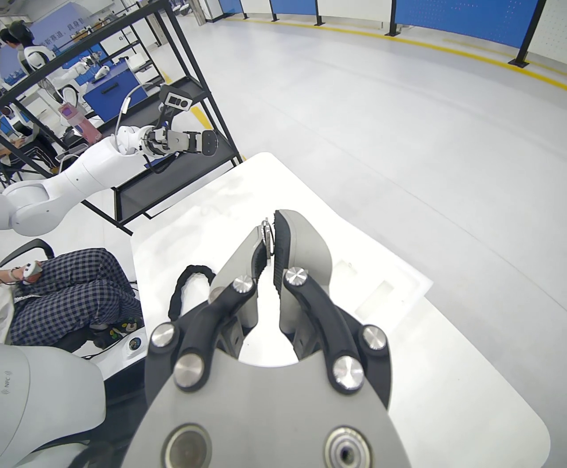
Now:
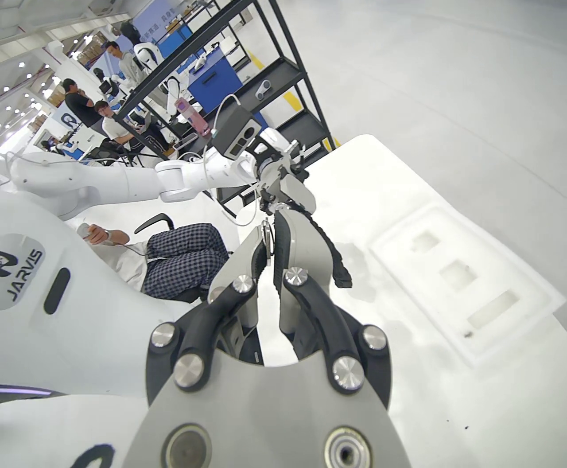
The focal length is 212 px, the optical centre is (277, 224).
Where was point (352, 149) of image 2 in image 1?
[254, 164]
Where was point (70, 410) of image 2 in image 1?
out of view
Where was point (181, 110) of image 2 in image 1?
[66, 116]
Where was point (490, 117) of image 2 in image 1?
[372, 146]
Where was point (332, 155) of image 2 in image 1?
[237, 169]
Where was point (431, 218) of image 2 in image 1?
[321, 224]
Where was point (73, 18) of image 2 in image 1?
out of view
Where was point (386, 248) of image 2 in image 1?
hidden
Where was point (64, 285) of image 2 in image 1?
out of view
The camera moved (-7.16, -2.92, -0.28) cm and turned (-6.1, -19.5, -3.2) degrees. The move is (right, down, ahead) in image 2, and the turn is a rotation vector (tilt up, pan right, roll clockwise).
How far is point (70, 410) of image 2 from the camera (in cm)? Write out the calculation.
Same point in image 1: out of view, so can't triangulate
Estimated depth ≈ 157.4 cm
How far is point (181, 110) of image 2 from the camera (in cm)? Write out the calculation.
Same point in image 1: (66, 116)
Lens distortion: too large to triangulate
Estimated depth ≈ 106.3 cm
